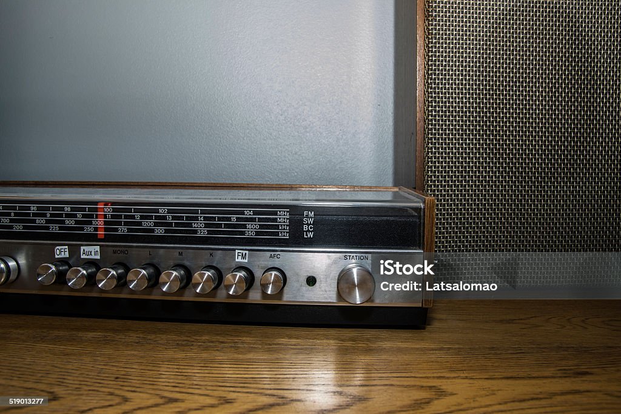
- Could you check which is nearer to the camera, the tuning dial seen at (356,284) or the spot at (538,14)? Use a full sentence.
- Measured from the camera, the closer of the tuning dial seen at (356,284) and the spot at (538,14) is the tuning dial seen at (356,284).
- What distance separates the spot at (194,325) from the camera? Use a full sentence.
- The spot at (194,325) has a depth from the camera of 45.0 cm.
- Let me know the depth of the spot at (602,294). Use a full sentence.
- In this image, the depth of the spot at (602,294) is roughly 53.6 cm.
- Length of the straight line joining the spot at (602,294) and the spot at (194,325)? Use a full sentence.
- The spot at (602,294) and the spot at (194,325) are 45.2 cm apart.
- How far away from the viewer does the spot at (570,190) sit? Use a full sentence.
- From the look of it, the spot at (570,190) is 48.2 cm from the camera.
